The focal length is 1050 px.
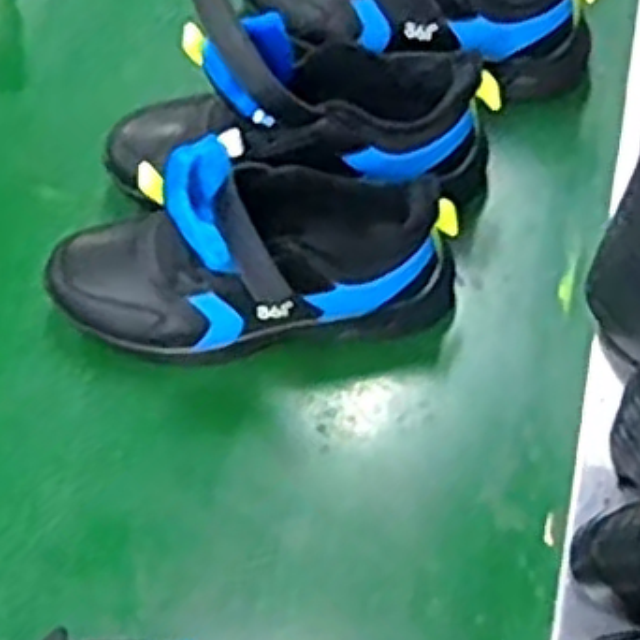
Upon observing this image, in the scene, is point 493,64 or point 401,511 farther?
point 493,64

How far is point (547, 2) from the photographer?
83.1cm

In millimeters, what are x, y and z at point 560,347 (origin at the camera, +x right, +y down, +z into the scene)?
(179, 20, 769)

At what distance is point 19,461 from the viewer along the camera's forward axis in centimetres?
75.9

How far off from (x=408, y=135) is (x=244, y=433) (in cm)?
24.4

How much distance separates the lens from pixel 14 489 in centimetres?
75.2

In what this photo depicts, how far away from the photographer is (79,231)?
83.8 cm

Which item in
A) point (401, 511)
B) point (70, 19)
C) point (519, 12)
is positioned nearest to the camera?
point (401, 511)

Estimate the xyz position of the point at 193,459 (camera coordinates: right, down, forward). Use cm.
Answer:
(-8.8, 9.9, 74.5)

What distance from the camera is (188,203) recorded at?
2.222 feet

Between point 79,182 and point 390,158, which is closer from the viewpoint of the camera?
point 390,158

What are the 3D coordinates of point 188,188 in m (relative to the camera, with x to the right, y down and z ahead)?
(-0.082, -0.082, 0.698)

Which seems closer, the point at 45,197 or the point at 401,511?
the point at 401,511

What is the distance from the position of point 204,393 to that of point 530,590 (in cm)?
26.8

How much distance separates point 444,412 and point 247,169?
0.22 m

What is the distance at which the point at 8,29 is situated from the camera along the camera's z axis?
3.183 feet

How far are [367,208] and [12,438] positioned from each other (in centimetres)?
30.3

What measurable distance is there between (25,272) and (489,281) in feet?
1.14

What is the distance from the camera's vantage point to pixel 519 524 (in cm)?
71.2

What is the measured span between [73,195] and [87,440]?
8.29 inches

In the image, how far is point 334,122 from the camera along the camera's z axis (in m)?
0.77

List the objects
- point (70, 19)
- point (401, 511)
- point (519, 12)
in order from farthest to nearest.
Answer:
point (70, 19) > point (519, 12) > point (401, 511)

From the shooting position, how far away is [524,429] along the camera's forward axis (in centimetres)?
73.2
